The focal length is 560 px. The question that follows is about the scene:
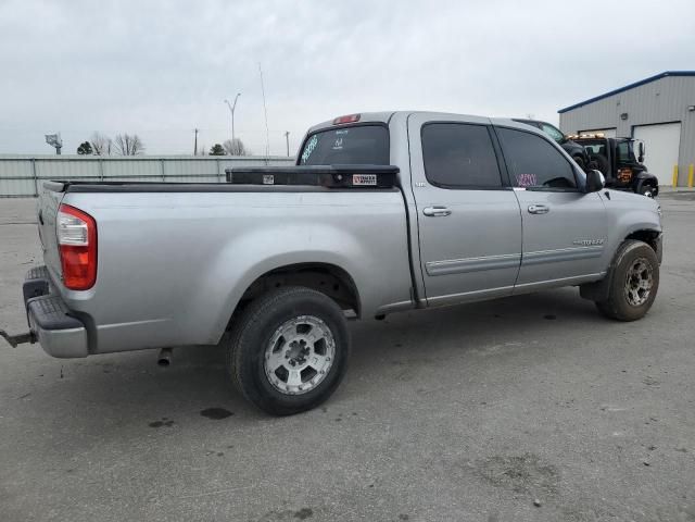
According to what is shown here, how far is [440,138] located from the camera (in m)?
4.10

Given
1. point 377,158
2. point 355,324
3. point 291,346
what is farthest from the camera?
point 355,324

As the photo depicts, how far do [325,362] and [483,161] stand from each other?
6.61ft

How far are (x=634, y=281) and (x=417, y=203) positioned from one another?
275cm

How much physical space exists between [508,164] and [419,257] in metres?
1.26

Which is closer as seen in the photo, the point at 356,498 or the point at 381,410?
the point at 356,498

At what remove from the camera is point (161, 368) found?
4.23m

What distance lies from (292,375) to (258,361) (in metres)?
0.28

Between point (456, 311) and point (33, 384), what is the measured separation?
3.86 meters

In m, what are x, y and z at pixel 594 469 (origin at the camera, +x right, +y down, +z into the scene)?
(1.21, 1.02, 2.74)

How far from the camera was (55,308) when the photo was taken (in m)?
2.97

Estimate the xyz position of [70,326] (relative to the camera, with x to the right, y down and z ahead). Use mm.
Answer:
(-1368, 324, 2762)

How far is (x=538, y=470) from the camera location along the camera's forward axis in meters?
2.74

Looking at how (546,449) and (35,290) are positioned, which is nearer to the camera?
(546,449)

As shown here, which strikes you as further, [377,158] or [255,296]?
[377,158]

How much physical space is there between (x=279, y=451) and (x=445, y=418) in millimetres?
1014

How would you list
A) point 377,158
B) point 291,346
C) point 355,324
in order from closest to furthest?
point 291,346, point 377,158, point 355,324

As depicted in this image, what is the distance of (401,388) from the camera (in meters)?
3.81

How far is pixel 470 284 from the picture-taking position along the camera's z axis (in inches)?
162

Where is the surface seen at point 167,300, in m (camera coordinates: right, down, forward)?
(-0.94, 0.21, 2.94)

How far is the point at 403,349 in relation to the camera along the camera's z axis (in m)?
4.66

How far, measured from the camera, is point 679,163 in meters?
31.1

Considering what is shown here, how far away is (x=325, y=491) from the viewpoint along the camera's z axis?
103 inches
